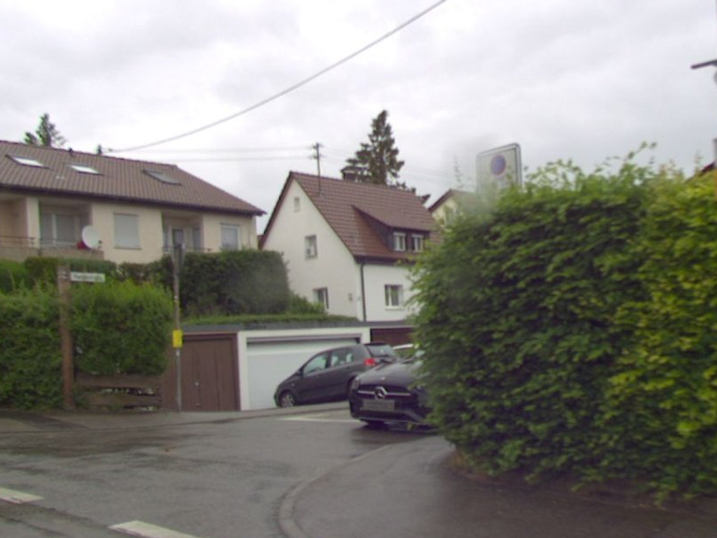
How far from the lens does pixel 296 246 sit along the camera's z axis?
46.8 meters

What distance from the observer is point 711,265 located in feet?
19.4

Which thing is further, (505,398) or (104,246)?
(104,246)

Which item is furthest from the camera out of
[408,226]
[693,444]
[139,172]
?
[408,226]

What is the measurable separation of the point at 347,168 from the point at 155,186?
114 feet

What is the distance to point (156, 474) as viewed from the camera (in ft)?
53.6

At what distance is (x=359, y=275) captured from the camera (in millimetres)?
44131

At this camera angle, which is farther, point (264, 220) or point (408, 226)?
point (408, 226)

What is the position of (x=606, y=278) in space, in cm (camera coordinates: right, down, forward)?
(186, 7, 650)

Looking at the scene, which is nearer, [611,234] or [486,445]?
[611,234]

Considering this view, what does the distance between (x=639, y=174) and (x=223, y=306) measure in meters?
22.6

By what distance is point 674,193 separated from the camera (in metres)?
6.36

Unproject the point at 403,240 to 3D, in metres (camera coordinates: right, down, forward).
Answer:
(2.46, -1.45, 47.42)

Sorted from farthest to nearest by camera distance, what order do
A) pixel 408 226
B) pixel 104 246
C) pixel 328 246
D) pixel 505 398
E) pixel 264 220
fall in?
pixel 408 226 > pixel 328 246 > pixel 264 220 > pixel 104 246 > pixel 505 398

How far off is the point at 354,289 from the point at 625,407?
37.7 meters

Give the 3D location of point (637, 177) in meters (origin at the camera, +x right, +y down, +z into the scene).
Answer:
(2.12, -0.67, 6.61)

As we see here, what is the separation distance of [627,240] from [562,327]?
842 mm

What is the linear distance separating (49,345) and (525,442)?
1181 cm

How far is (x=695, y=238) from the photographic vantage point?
6.01 m

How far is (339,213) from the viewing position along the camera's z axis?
46.6 metres

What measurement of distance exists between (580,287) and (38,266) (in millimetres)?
22296

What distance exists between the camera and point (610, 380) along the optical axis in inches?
252

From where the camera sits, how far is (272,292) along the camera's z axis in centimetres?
2923
